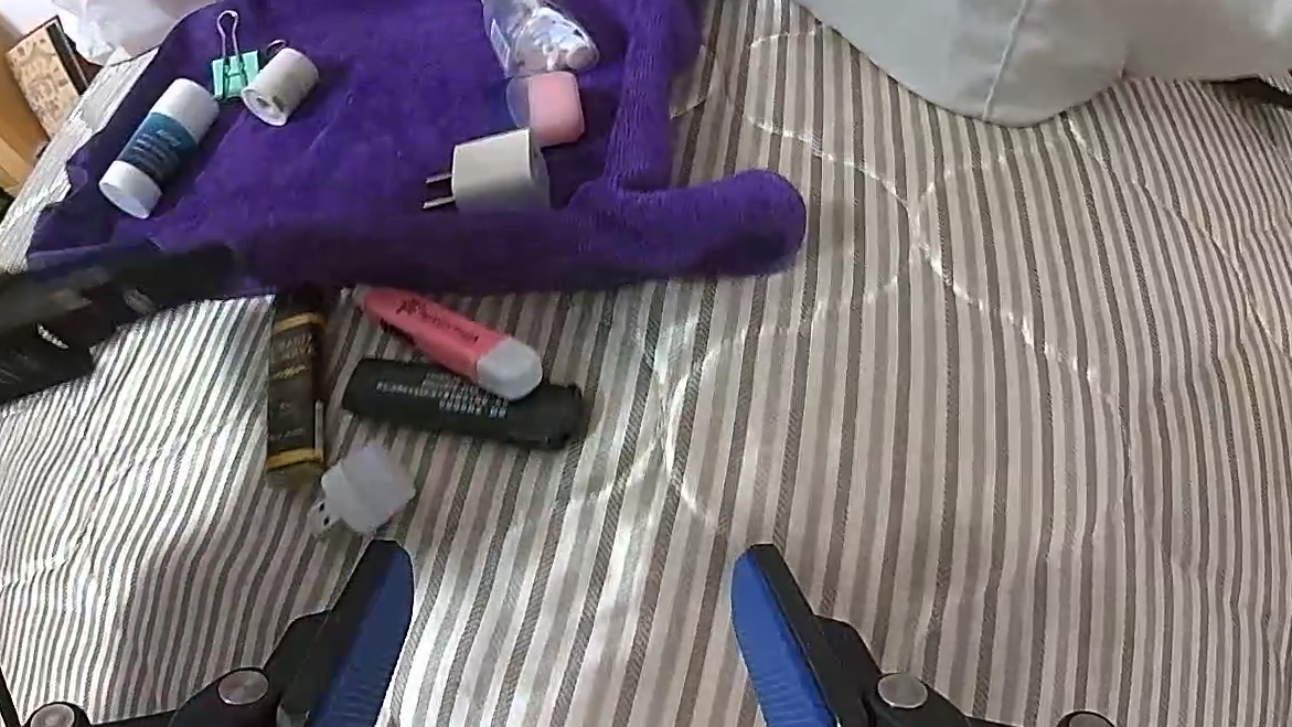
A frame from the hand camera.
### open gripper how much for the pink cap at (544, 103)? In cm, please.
2.6

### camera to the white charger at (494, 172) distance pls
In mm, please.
219

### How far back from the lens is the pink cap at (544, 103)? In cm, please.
23.9

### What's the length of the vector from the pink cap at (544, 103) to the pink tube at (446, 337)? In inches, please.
3.9

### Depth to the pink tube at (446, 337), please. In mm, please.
209

